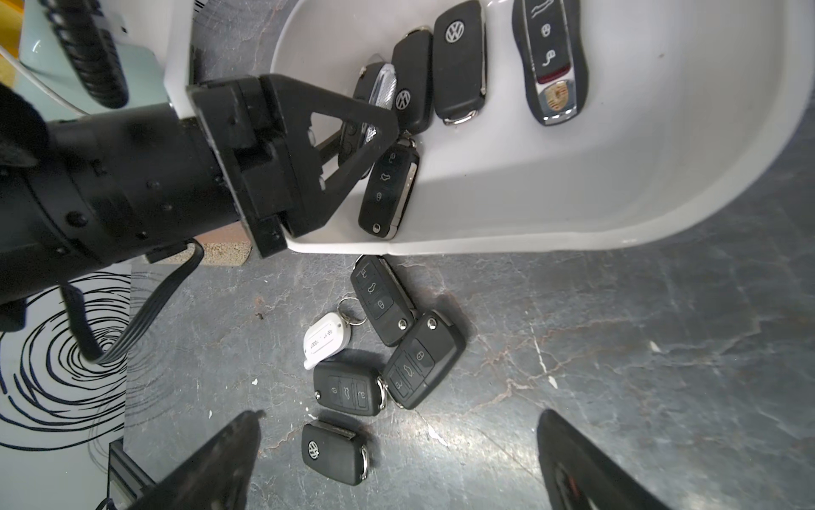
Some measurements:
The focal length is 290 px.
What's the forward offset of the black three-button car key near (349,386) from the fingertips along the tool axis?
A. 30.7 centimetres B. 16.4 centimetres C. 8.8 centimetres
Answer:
C.
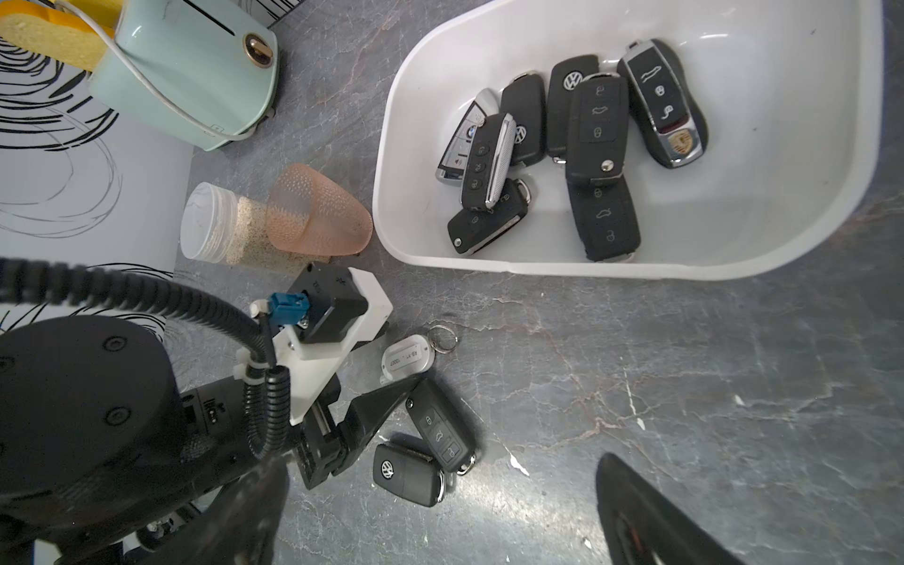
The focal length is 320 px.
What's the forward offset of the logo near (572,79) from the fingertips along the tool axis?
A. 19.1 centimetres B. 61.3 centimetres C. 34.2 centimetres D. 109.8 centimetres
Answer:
A.
